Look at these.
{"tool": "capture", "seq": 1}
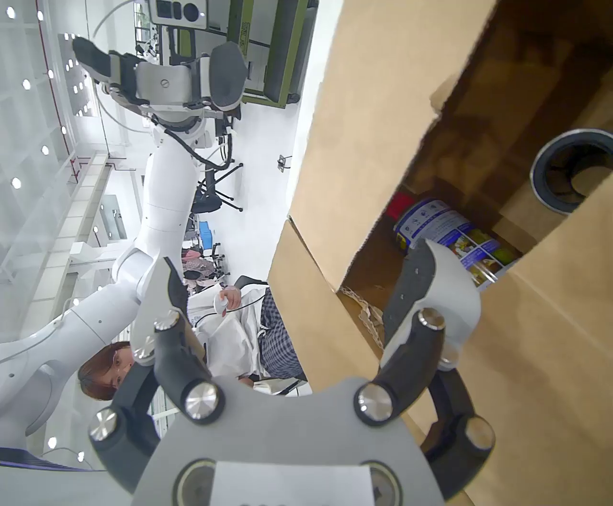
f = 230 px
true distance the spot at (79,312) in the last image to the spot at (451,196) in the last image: 23.0 inches
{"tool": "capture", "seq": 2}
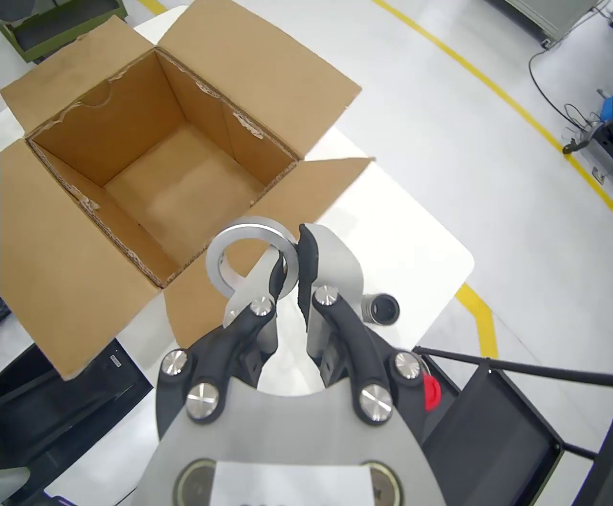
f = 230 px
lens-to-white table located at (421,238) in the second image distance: 18.2 inches
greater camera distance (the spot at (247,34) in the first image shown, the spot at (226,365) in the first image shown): The spot at (247,34) in the first image shown
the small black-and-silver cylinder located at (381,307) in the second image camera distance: 14.1 inches
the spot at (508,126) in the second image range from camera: 56.3 inches
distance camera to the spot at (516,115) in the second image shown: 57.9 inches
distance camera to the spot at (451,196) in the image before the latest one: 9.5 inches
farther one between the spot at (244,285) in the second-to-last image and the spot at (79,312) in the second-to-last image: The spot at (244,285) in the second-to-last image
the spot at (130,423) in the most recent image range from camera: 20.3 inches
